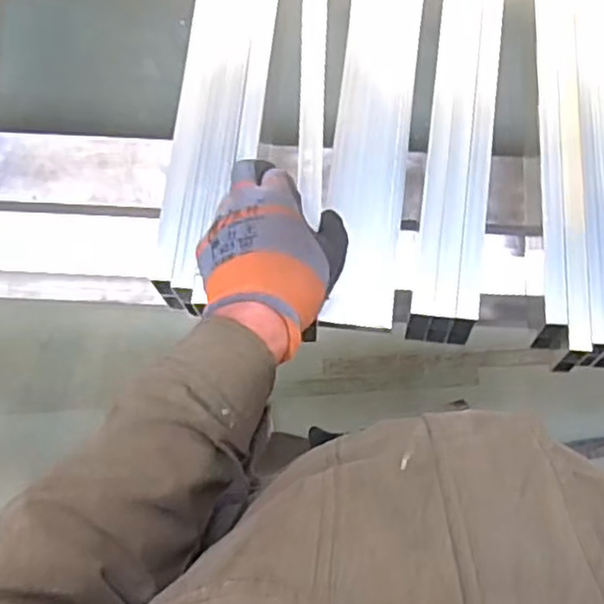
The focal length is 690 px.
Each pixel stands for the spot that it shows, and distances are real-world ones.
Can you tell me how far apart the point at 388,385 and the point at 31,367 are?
2.532ft

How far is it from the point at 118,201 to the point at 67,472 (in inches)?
23.84

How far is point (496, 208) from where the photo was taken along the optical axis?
2.953 ft

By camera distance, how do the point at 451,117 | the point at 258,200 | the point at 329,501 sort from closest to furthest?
the point at 329,501, the point at 258,200, the point at 451,117

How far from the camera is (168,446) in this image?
0.436 m

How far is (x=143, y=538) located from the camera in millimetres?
399

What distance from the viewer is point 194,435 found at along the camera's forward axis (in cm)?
44.2

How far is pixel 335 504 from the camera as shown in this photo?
327 millimetres

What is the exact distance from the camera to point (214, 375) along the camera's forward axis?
462 mm

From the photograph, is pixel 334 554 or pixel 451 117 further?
pixel 451 117

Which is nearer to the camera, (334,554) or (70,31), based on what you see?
(334,554)

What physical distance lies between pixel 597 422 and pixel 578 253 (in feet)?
3.044

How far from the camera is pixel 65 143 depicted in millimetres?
990

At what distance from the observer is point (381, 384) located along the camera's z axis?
147.6 centimetres

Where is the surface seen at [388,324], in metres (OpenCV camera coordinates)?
(0.086, 0.022, 0.669)

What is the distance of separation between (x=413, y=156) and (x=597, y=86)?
0.198 meters

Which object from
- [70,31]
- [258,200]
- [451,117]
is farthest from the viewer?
[70,31]

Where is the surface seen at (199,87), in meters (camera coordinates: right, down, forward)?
(-0.097, -0.211, 0.709)

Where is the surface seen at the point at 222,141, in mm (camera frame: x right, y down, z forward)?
(-72, -154, 688)

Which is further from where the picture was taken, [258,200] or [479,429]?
[258,200]

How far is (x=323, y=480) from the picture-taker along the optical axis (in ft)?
1.164

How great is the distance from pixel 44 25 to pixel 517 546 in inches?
76.67

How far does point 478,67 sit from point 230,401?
44.3 cm
